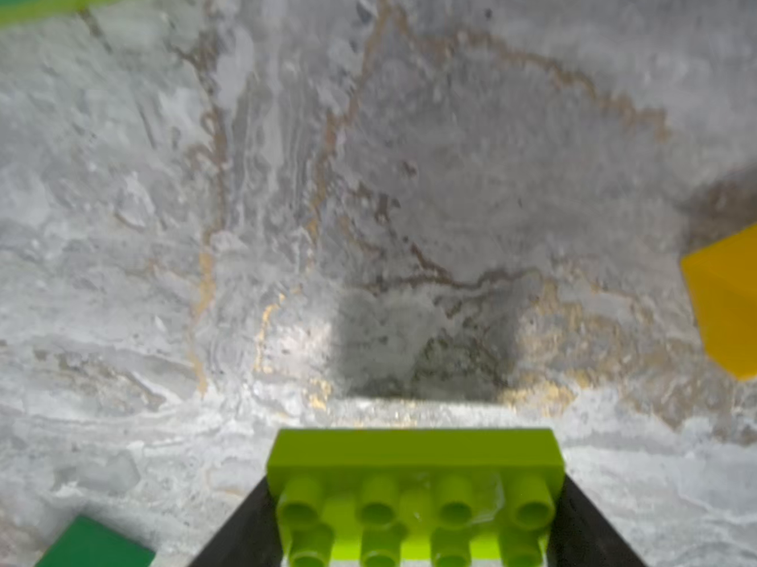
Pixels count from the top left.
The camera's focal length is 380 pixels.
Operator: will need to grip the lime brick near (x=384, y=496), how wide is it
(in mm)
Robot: 30 mm
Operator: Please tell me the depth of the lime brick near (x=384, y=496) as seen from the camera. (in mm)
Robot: 81 mm
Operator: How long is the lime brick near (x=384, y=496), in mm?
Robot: 59 mm
